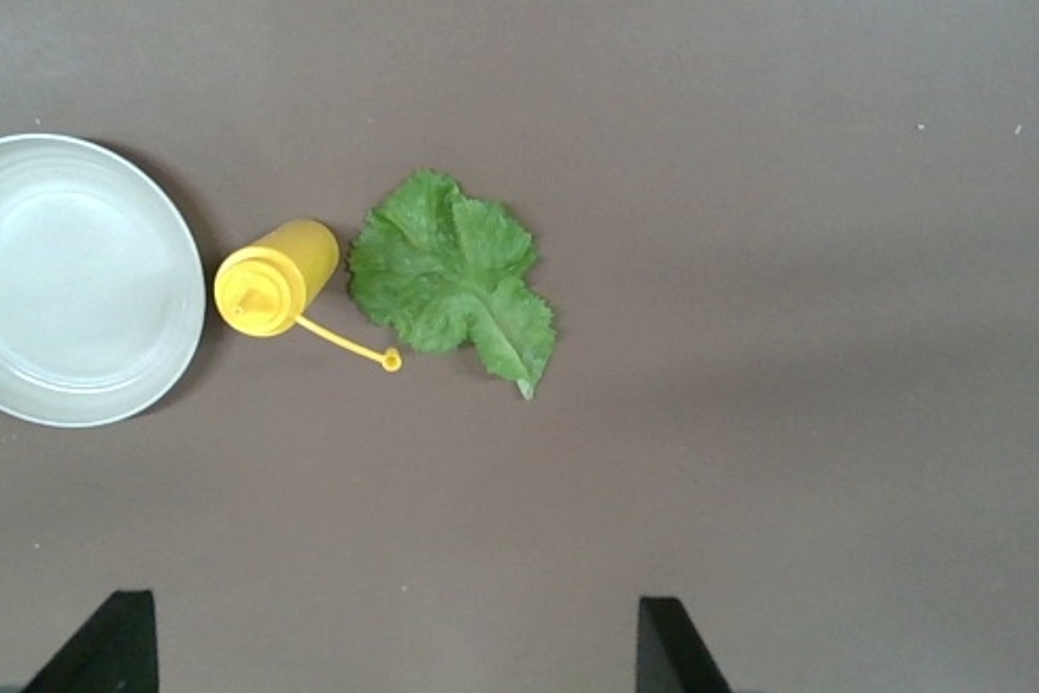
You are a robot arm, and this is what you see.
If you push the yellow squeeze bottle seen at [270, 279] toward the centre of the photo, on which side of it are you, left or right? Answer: left
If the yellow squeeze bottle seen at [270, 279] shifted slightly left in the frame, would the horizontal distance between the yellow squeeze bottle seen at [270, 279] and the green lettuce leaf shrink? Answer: no
